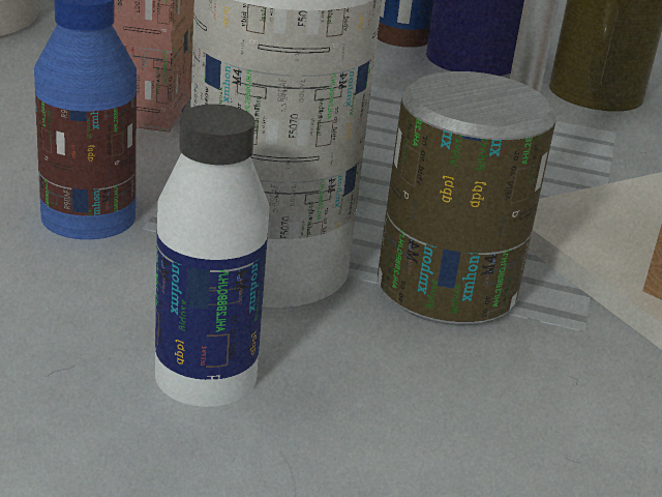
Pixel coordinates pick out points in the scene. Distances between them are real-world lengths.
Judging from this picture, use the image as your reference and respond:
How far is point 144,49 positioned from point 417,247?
0.258 meters

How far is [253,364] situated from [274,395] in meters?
0.017

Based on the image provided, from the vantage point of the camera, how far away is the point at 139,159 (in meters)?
0.683

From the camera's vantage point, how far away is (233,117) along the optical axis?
17.33 inches

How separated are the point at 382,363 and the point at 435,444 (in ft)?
0.195

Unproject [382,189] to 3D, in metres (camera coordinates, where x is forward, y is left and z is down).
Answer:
(0.677, -0.031, -0.036)

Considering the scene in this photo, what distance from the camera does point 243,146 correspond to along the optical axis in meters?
0.433

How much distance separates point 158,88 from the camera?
70.6 centimetres

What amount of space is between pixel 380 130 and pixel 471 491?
350 millimetres

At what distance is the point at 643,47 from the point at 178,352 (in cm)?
48.1

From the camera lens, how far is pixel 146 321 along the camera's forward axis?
1.750 feet

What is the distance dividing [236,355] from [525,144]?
16.4 centimetres

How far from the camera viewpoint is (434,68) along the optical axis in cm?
86.6

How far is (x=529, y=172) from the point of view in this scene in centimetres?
51.7

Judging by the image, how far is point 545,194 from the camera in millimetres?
692

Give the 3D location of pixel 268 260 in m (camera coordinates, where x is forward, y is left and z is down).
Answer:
(0.539, 0.031, 0.006)

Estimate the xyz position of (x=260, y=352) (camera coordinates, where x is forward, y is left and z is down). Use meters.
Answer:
(0.521, 0.034, 0.049)

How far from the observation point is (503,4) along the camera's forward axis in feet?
2.732
